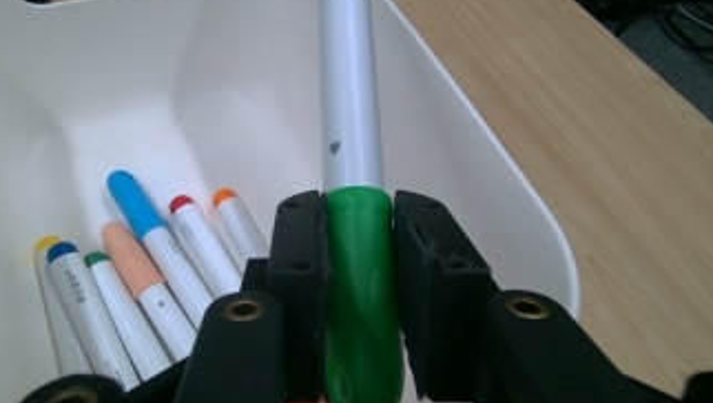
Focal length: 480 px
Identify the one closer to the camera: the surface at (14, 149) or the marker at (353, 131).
The marker at (353, 131)
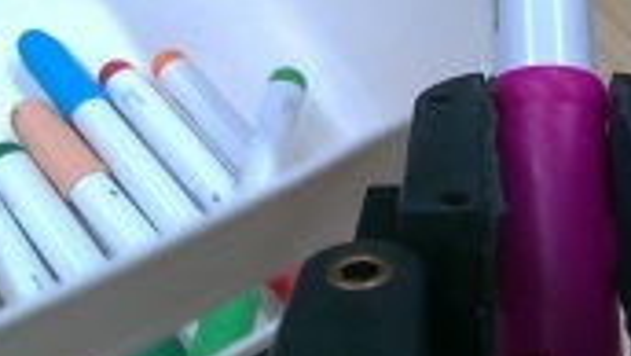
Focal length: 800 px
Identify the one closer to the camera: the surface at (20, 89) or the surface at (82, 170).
The surface at (82, 170)
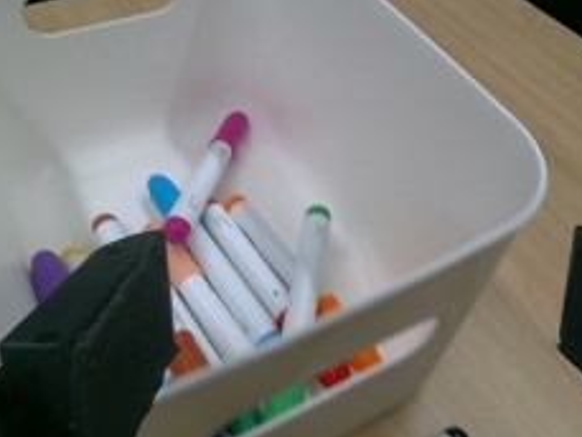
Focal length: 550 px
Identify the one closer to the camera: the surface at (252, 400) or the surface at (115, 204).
The surface at (252, 400)
